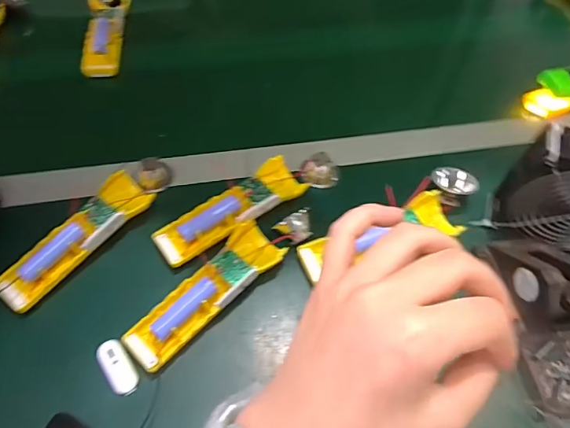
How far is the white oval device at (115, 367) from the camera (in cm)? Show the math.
Endpoints: (104, 342), (131, 393)
Real size: about 5.0 cm
Apparent size = sqrt((131 - 104)^2 + (393 - 342)^2) = 58 px
Focal length: about 450 px
Distance = focal length * real size / apparent size = 450 * 5.0 / 58 = 38.8 cm
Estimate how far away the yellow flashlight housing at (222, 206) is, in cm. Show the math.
Endpoints: (159, 251), (291, 173)
Real size: about 15.8 cm
Apparent size = sqrt((291 - 159)^2 + (251 - 173)^2) = 153 px
Distance = focal length * real size / apparent size = 450 * 15.8 / 153 = 46.5 cm
